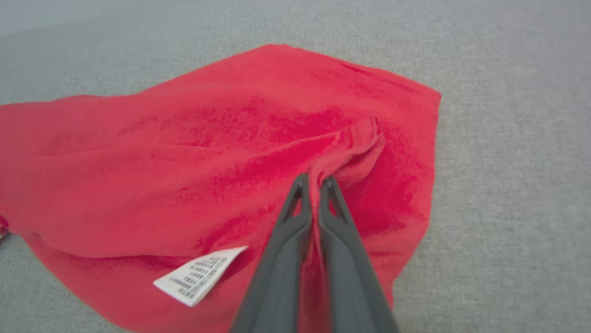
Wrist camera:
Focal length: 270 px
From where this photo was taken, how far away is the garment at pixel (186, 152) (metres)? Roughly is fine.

about 0.17 metres

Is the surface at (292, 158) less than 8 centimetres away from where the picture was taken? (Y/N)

N

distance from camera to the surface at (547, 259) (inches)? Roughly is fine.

about 5 inches

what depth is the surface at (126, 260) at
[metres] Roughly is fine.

about 0.16 metres

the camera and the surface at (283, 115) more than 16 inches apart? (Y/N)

N

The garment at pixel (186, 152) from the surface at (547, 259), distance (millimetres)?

about 208 millimetres

